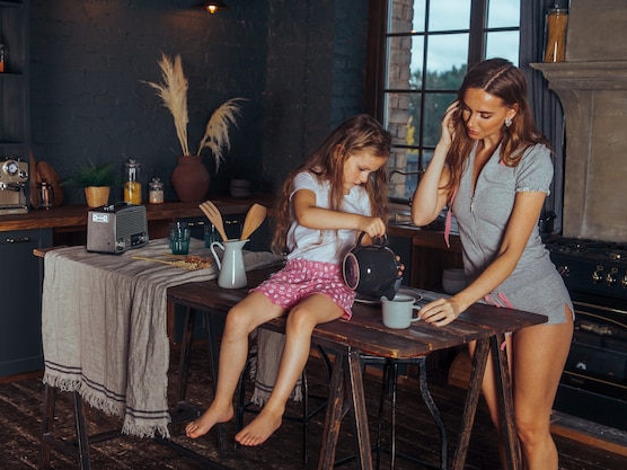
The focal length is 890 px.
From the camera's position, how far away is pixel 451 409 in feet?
16.0

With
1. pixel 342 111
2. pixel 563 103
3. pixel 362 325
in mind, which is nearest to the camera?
pixel 362 325

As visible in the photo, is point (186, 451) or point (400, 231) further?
point (400, 231)

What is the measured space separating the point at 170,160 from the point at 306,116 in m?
1.01

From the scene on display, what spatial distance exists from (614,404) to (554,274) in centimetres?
172

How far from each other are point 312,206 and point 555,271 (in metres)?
0.91

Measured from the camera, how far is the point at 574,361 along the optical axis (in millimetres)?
4597

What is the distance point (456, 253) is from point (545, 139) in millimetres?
2229

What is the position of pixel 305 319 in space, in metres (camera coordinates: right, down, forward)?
(-0.03, 0.27, 2.87)

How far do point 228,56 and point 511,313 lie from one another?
4.06 metres

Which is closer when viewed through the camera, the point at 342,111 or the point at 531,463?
the point at 531,463

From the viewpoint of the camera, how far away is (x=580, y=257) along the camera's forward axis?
177 inches

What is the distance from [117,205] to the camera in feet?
13.6

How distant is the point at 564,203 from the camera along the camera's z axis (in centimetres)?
507

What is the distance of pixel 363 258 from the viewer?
2933mm

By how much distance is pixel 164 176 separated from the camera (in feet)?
20.6

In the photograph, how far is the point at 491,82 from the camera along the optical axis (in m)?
2.81

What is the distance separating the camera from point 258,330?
397cm

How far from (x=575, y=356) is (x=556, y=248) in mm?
569

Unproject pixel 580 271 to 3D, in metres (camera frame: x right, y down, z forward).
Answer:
(1.35, 0.18, 4.50)

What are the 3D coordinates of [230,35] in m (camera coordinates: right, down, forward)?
(-0.60, -1.46, 6.52)

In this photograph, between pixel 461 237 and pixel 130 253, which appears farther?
pixel 130 253

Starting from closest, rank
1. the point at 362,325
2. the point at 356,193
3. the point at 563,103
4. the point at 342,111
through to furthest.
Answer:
the point at 362,325 < the point at 356,193 < the point at 563,103 < the point at 342,111
